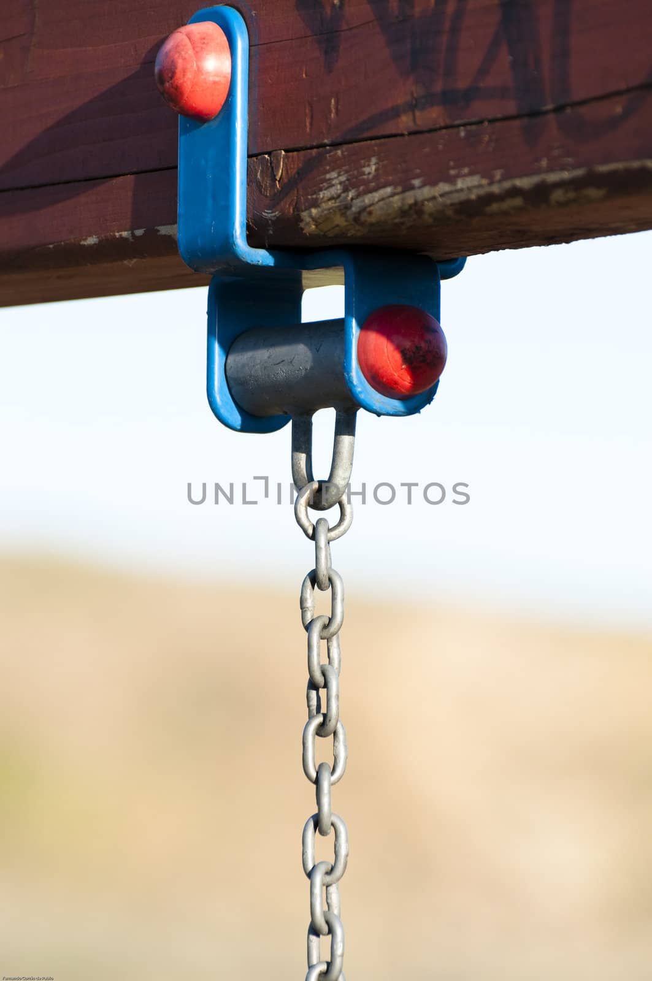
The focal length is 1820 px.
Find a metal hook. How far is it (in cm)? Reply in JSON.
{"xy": [338, 462], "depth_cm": 81.9}
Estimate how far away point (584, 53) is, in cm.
69.4
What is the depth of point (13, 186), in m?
0.88
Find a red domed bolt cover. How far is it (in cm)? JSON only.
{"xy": [194, 70], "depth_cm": 77.7}
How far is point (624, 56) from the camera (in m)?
0.68
